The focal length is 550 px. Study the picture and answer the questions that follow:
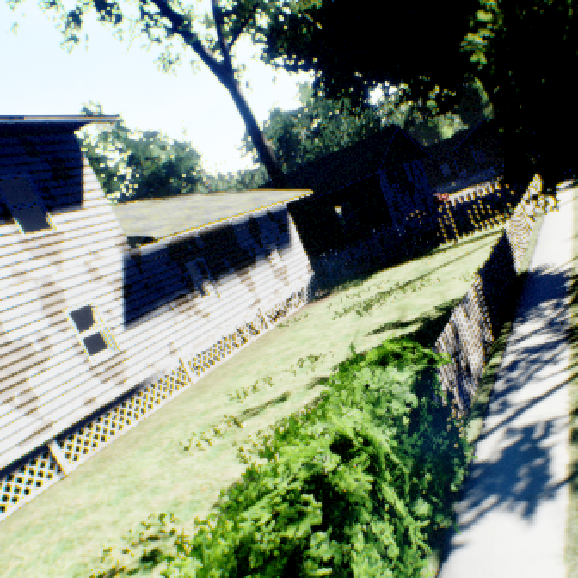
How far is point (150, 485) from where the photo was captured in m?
10.6

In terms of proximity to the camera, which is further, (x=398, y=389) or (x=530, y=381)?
(x=530, y=381)

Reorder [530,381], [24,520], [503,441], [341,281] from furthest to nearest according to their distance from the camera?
[341,281] → [24,520] → [530,381] → [503,441]

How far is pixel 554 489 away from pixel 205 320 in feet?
50.0

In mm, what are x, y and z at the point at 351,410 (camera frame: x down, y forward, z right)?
(1151, 5048, 603)

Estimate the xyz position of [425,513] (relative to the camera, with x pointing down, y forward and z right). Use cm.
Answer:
(217, 497, 132)

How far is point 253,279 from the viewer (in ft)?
73.3

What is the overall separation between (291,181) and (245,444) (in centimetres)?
2771

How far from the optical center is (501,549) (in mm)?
4634

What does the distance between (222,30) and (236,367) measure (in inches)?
762

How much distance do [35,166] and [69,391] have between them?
5969 millimetres

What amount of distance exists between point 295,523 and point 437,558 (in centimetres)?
232

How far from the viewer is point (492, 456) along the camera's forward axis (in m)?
6.20

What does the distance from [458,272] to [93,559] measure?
549 inches

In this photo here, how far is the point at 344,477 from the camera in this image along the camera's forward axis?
13.0ft

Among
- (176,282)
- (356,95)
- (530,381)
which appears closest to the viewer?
(530,381)

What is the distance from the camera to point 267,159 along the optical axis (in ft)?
98.6

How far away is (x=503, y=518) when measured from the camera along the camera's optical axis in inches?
198

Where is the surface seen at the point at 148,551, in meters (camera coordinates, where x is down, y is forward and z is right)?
(3.81, 8.00, -1.98)

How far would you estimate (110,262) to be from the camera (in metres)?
16.9

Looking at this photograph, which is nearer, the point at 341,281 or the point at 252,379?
the point at 252,379

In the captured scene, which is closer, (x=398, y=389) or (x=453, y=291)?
(x=398, y=389)

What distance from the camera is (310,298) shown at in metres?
25.7
